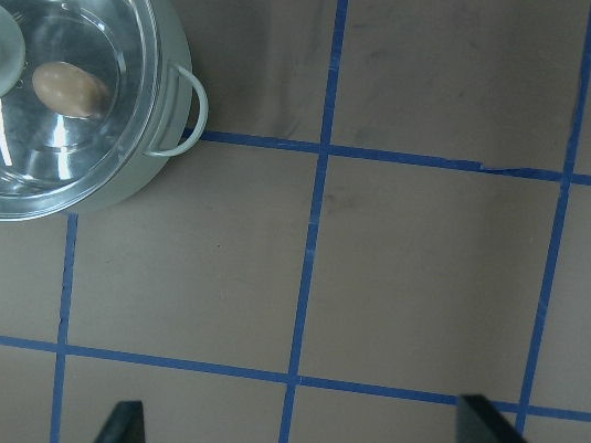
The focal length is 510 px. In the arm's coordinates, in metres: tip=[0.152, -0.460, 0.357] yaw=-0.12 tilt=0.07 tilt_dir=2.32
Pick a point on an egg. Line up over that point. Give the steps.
Egg: at (64, 87)
Where the gripper would land: (288, 259)
Gap right in the image ~ -0.181 m
Gap up in the image ~ 0.156 m
Image right, in the arm's axes = (cos(yaw), sin(yaw)) = (cos(-0.12), sin(-0.12)) = (0.993, -0.120)
Image up, in the arm's axes = (-sin(yaw), cos(yaw)) = (0.120, 0.993)
Move = gap right * image right + gap up * image up = -0.181 * (0.993, -0.120) + 0.156 * (0.120, 0.993) = (-0.161, 0.177) m
New position = tip + move = (0.152, -0.460) + (-0.161, 0.177) = (-0.009, -0.283) m
Distance to move = sqrt((-0.161)**2 + 0.177**2) = 0.239 m
Lined up before the move (within 0.02 m)? 0.239 >= 0.02, so no
